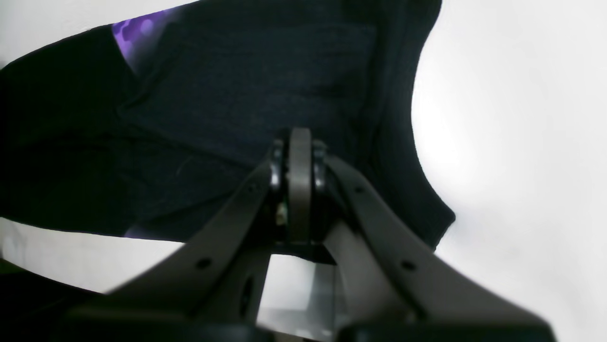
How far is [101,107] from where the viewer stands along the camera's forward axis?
0.246 metres

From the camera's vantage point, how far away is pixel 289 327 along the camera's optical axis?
0.201 m

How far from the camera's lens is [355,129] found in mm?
179

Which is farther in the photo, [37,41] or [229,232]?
[37,41]

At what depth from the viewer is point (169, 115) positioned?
22.2 cm

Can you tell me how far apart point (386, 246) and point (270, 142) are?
147mm

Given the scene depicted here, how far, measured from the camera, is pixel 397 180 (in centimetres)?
17.3

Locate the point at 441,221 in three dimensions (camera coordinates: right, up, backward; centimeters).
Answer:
(8.8, -3.2, -16.5)

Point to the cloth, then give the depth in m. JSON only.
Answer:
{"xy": [228, 95], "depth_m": 0.206}

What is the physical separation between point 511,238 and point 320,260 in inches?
4.79

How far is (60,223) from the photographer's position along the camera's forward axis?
0.887 ft

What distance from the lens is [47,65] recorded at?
265 millimetres

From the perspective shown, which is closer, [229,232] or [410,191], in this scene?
[229,232]

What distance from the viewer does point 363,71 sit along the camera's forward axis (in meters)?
0.177

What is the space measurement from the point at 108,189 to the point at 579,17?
372 mm

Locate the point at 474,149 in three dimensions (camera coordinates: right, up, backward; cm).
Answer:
(10.6, 1.4, -16.0)

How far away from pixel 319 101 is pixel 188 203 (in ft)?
0.454

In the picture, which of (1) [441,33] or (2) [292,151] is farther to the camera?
(1) [441,33]
